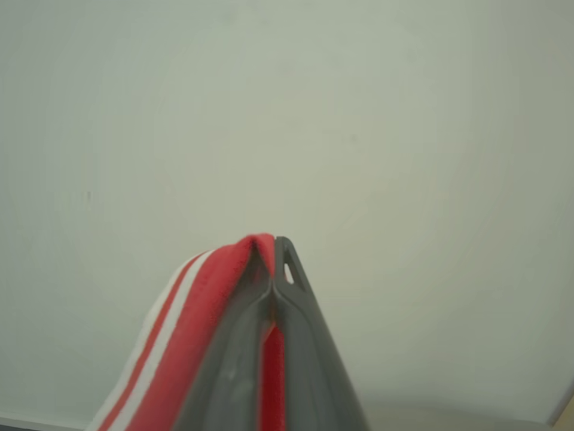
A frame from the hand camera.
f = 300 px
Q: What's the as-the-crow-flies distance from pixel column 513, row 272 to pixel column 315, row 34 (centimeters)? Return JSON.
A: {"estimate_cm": 67.7}
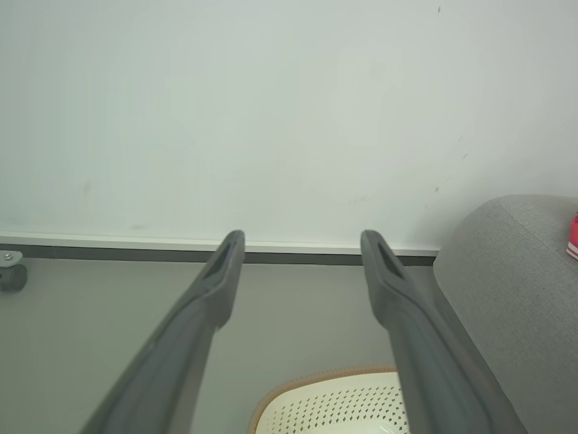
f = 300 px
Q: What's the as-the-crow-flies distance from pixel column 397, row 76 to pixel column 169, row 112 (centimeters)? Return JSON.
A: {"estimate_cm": 40.9}
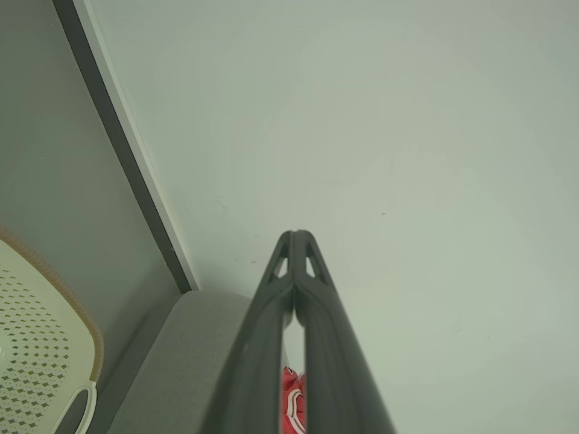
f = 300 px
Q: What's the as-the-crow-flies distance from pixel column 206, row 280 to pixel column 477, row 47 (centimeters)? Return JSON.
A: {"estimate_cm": 75.1}
